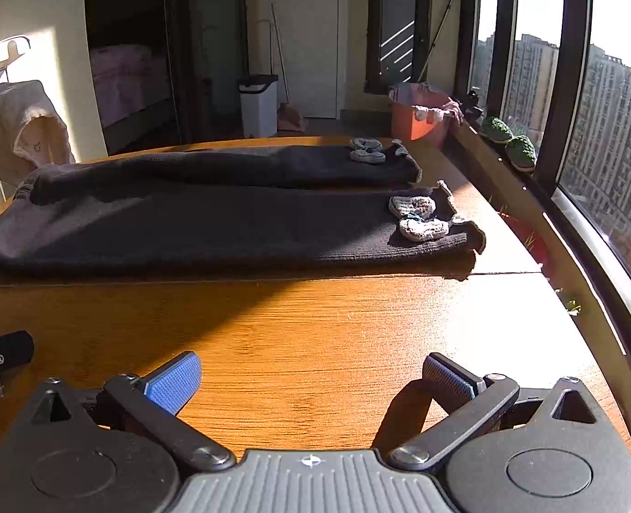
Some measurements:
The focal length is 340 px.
Looking at the surface at (348, 87) and the surface at (484, 64), the one further back is the surface at (348, 87).
Looking at the surface at (154, 196) and the surface at (207, 76), the one further back is the surface at (207, 76).
Looking at the surface at (293, 100) and the surface at (64, 365), the one further back is the surface at (293, 100).
The surface at (64, 365) lies at a distance from the surface at (207, 76) of about 2.27 meters.
The surface at (335, 305) is at a depth of 0.19 meters.
Between the surface at (348, 87) and the surface at (484, 64), the distance is 1.00 meters.
The surface at (293, 100) lies at a distance from the surface at (335, 305) of about 2.39 meters.
